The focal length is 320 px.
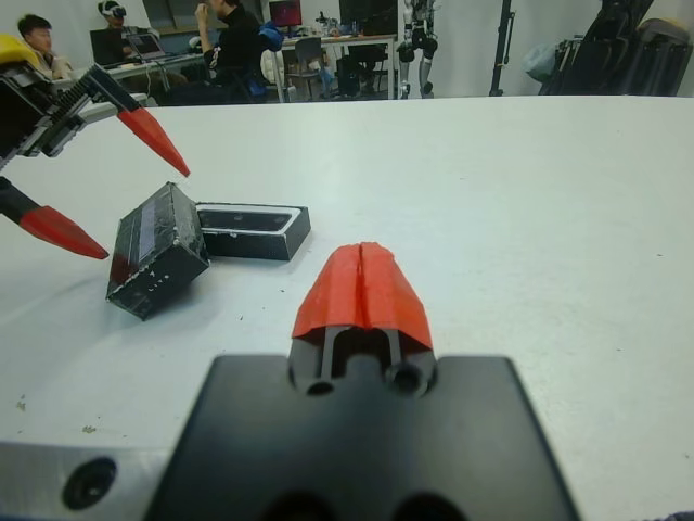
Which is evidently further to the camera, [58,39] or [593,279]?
[58,39]

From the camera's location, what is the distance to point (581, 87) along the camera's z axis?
1.631m

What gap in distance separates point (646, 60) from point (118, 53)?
3.690 metres

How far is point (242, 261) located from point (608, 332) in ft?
0.773

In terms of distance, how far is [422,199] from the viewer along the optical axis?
0.995 ft

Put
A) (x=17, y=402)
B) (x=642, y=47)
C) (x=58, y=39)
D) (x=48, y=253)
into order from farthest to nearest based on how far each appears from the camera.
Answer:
(x=58, y=39) → (x=642, y=47) → (x=48, y=253) → (x=17, y=402)

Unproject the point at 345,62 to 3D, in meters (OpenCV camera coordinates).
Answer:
(-0.126, -2.288, 3.376)

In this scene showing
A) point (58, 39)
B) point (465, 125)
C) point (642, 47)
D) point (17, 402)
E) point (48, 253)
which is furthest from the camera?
point (58, 39)

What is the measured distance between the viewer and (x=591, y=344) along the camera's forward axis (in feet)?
0.539

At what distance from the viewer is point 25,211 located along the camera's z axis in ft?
0.644

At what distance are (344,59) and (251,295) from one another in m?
3.917

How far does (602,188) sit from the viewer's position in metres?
0.293

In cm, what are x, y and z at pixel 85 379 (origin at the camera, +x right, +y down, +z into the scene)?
(-14.4, 5.2, 16.9)

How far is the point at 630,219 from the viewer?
25.0 centimetres

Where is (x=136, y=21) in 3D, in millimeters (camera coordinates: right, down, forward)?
(-2089, -2453, 2969)

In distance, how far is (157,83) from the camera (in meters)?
2.597

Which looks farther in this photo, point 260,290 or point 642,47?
point 642,47

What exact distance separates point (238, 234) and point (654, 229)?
309 mm

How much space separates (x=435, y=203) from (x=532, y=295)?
0.432 ft

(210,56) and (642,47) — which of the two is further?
(210,56)

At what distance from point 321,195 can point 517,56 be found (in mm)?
3481

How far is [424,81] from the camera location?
9.006 ft

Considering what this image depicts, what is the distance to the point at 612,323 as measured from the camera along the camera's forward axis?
0.570 ft
